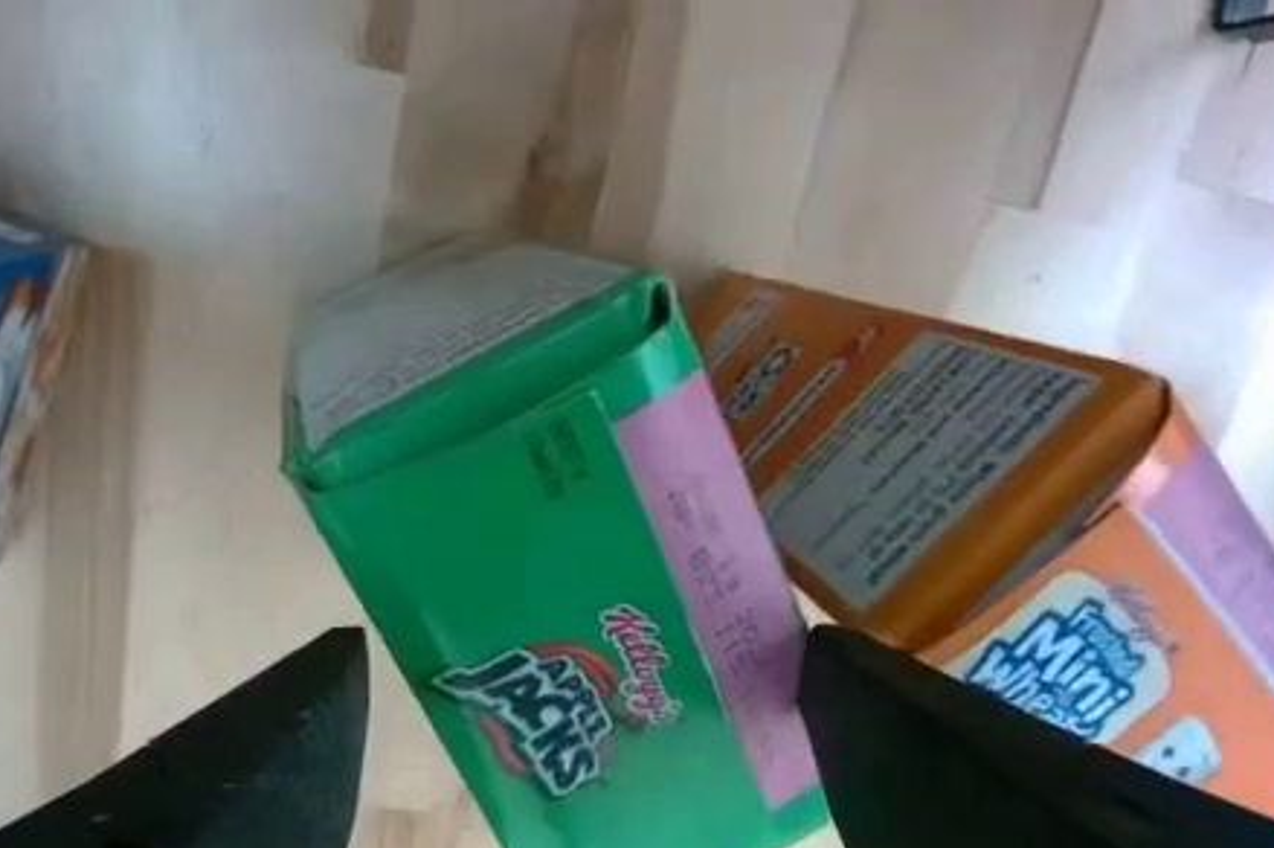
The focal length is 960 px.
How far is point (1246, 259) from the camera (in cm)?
22.6
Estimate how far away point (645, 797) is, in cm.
10.7
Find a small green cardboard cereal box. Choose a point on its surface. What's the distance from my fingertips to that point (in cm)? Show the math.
Where the fingertips would meet: pixel (612, 683), depth ≈ 10.9 cm
Small green cardboard cereal box: pixel (570, 593), depth ≈ 9.7 cm
Ahead = object depth - fingertip depth = 9.7 - 10.9 = -1.2 cm
Right of the fingertips ≈ -0.5 cm
Down from the fingertips ≈ -1.1 cm
Distance = √(ahead² + right² + down²) = √((-1.2)² + (-0.5)² + (-1.1)²) = 1.7 cm
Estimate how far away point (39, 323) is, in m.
0.168
